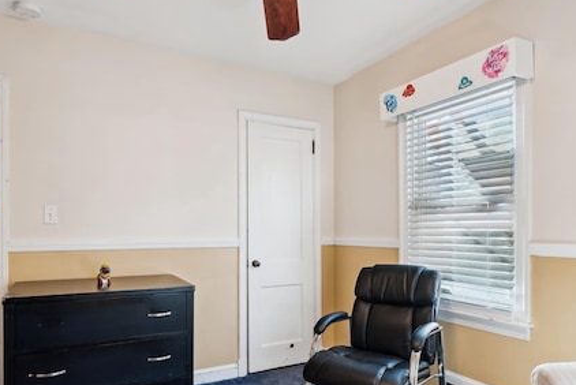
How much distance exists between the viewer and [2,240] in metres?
2.60

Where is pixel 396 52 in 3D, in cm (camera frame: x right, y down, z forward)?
(80, -101, 313)

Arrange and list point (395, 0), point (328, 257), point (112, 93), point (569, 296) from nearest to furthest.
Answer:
point (569, 296), point (395, 0), point (112, 93), point (328, 257)

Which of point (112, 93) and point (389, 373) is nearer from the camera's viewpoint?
point (389, 373)

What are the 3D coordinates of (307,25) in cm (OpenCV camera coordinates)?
(13, -105, 278)

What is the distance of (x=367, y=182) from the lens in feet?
11.0

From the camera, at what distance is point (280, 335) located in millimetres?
3426

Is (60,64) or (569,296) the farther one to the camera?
(60,64)

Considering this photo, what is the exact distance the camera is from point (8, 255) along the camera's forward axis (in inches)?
103

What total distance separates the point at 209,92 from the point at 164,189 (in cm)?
82

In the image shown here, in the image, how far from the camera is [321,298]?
3618 mm

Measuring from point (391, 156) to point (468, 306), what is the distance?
122cm

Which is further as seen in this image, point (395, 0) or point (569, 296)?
point (395, 0)

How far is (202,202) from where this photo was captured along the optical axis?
3201 mm

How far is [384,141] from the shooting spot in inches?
125

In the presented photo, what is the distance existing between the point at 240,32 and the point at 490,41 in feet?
5.06

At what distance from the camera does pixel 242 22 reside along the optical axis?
2.76 m

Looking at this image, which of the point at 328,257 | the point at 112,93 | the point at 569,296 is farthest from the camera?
the point at 328,257

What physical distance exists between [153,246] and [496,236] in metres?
2.23

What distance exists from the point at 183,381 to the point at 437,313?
1.54m

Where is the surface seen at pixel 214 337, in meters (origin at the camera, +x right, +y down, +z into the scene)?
(-0.55, 1.12, 3.15)

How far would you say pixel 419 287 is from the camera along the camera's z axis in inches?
93.4

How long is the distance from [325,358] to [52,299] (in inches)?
56.1
